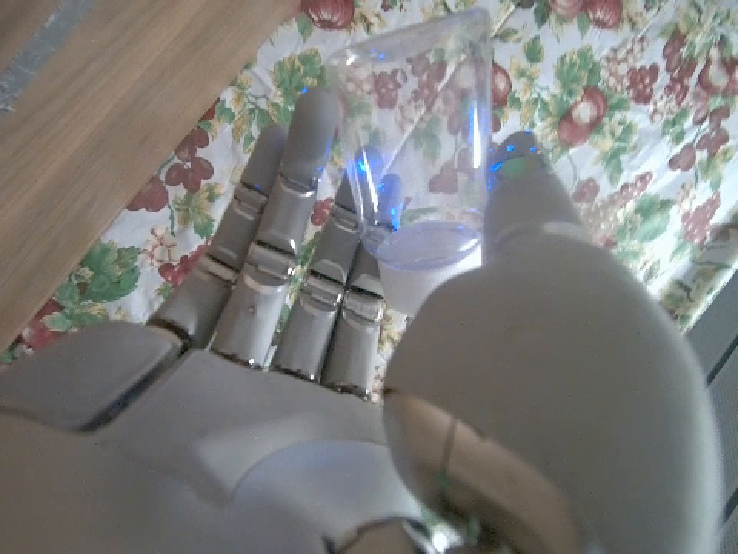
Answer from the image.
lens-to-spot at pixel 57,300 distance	40.5 centimetres.
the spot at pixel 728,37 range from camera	62.2 centimetres.
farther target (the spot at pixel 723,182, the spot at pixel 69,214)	The spot at pixel 723,182.
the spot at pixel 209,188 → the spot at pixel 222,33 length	16.9 centimetres.
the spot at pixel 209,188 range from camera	44.2 centimetres.
